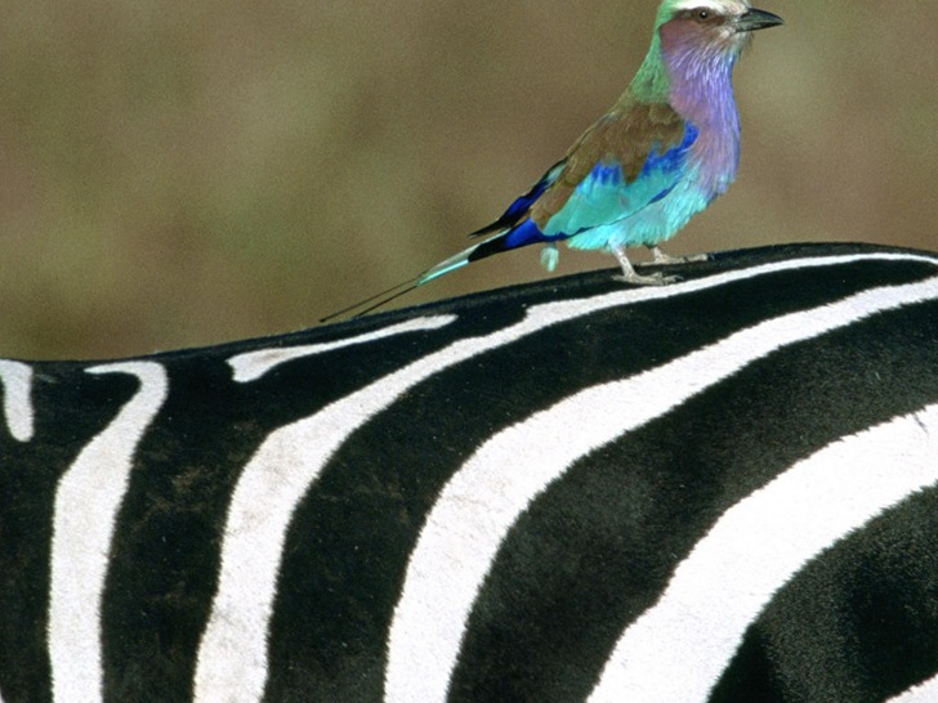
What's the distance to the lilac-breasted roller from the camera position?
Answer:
147cm
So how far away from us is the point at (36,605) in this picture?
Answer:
120cm
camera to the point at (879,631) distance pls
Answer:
115cm
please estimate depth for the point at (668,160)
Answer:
147cm
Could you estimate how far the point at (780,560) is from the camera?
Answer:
115cm
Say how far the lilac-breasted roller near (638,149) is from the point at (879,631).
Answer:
42cm
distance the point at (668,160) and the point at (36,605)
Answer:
47cm
